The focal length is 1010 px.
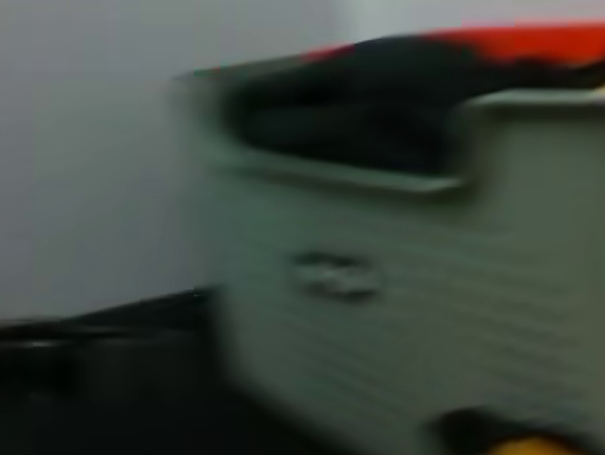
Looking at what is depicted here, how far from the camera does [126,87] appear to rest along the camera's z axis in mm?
764

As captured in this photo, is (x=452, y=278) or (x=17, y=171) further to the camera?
(x=17, y=171)

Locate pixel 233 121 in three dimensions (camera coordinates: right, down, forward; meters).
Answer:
(-0.037, -0.056, 0.534)

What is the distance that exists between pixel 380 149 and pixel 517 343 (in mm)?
96

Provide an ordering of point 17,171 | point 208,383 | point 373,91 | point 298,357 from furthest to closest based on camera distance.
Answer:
point 17,171 > point 208,383 > point 298,357 > point 373,91

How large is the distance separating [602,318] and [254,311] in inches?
9.36

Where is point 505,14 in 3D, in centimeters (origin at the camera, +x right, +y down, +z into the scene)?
(14.1, -14.8, 70.3)

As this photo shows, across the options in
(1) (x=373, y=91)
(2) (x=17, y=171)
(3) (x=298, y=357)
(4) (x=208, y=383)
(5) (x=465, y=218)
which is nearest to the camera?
(5) (x=465, y=218)

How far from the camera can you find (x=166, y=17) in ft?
2.52

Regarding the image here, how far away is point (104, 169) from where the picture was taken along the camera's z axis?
0.77 metres

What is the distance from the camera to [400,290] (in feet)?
1.47

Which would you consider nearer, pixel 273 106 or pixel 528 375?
pixel 528 375

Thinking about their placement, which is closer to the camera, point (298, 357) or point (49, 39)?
point (298, 357)

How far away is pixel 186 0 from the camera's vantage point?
77.3 centimetres

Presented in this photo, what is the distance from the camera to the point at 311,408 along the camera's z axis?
0.55 meters

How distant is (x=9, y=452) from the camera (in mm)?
567

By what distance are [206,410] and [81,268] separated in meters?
0.23

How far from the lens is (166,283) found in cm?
81.8

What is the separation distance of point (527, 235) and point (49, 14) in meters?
0.46

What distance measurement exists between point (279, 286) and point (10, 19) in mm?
323

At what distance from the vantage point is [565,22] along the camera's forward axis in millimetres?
663

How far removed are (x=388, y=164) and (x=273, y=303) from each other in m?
0.15

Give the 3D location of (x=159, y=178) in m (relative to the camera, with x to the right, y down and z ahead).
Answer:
(-0.113, -0.039, 0.794)
